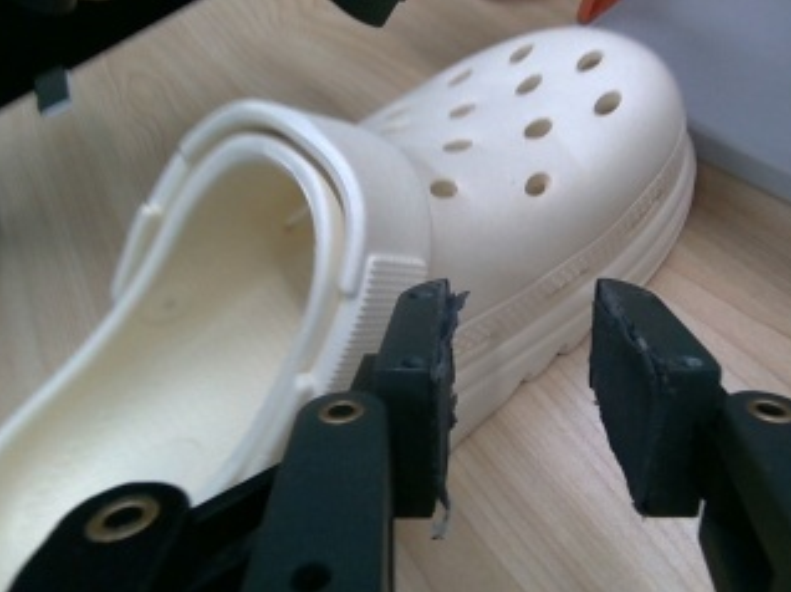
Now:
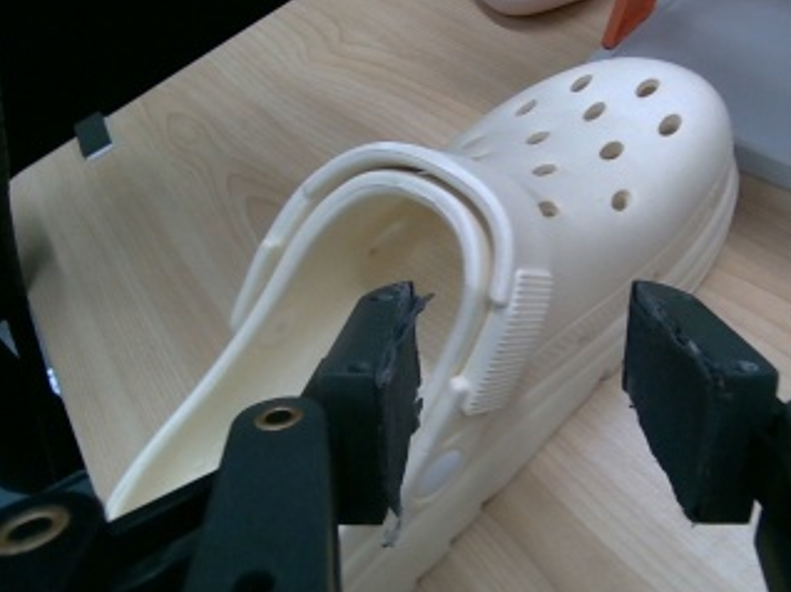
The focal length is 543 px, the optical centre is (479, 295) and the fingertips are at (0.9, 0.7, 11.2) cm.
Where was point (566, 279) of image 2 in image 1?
[459, 268]
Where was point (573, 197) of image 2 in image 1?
[481, 178]
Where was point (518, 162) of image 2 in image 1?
[433, 136]
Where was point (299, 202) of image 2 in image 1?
[179, 166]
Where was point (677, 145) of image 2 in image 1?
[613, 126]
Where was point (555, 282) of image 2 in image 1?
[432, 271]
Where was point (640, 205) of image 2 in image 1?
[559, 191]
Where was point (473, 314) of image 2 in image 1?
[323, 304]
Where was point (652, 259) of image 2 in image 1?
[577, 253]
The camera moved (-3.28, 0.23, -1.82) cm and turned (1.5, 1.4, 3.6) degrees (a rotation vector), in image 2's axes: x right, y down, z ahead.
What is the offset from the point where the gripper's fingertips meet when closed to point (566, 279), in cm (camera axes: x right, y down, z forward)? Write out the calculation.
Same point in image 1: (459, 268)
Lens distortion: small
Corrected for the turn = (459, 268) rotated by (-1.5, -1.4, -3.6) degrees = (445, 284)
Disparity in x = 445 − 566 = -121 px
Pixels from centre = 445 − 479 = -34 px
Depth = (focal length × move right − pixels from centre × move ahead) / disparity = (543 × (-3.28) − (-34) × (-1.82)) / (-121) = (-1781.04 − 61.88) / (-121) = -1842.92 / (-121) = 15.2 cm
Right of the camera = (x − centre x) × depth / focal length = (566 − 479) × 15.2 / 543 = 2.4 cm
Down from the camera = (y − centre y) × depth / focal length = (279 − 295) × 15.2 / 543 = -0.4 cm
From the fingertips = (right, down, depth) − fingertips = (2.4, -0.4, 15.2) − (0.9, 0.7, 11.2) = (1.5, -1.1, 4.0) cm
Would closing now pinch that exact spot? no
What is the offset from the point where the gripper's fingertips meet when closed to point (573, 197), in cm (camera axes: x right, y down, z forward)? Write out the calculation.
Same point in image 1: (481, 178)
Lens distortion: small
Corrected for the turn = (481, 178) rotated by (-1.5, -1.4, -3.6) degrees = (461, 193)
Disparity in x = 461 − 573 = -112 px
Pixels from centre = 461 − 479 = -18 px
Depth = (focal length × move right − pixels from centre × move ahead) / disparity = (543 × (-3.28) − (-18) × (-1.82)) / (-112) = (-1781.04 − 32.76) / (-112) = -1813.8 / (-112) = 16.2 cm
Right of the camera = (x − centre x) × depth / focal length = (573 − 479) × 16.2 / 543 = 2.8 cm
Down from the camera = (y − centre y) × depth / focal length = (197 − 295) × 16.2 / 543 = -2.9 cm
From the fingertips = (right, down, depth) − fingertips = (2.8, -2.9, 16.2) − (0.9, 0.7, 11.2) = (1.9, -3.6, 5.0) cm
Would closing now pinch that exact spot? no
